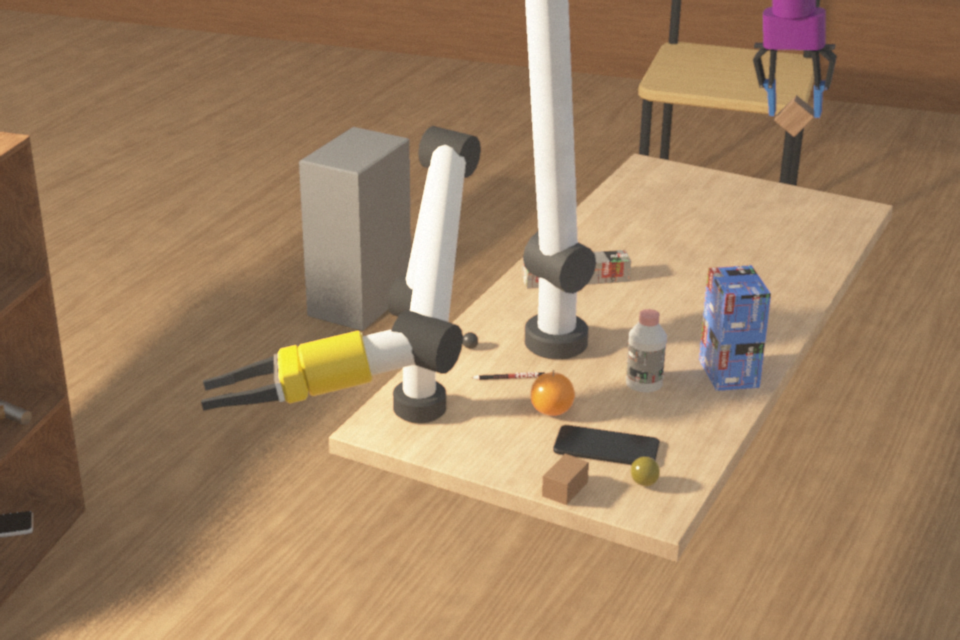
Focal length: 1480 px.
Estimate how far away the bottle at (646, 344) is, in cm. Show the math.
Physical size ~ 12.8 cm
Edge pixels: (643, 391), (649, 309)
Apparent size = sqrt((649 - 643)**2 + (391 - 309)**2) = 82 px
Distance = focal length * physical size / apparent size = 1480 * 12.8 / 82 = 231.0 cm
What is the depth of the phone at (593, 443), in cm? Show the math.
Physical size ~ 14.1 cm
Edge pixels: (556, 438), (656, 453)
Apparent size = sqrt((656 - 556)**2 + (453 - 438)**2) = 101 px
Distance = focal length * physical size / apparent size = 1480 * 14.1 / 101 = 206.6 cm
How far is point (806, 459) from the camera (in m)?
3.218
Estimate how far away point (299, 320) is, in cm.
372.7
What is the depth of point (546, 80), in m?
2.059
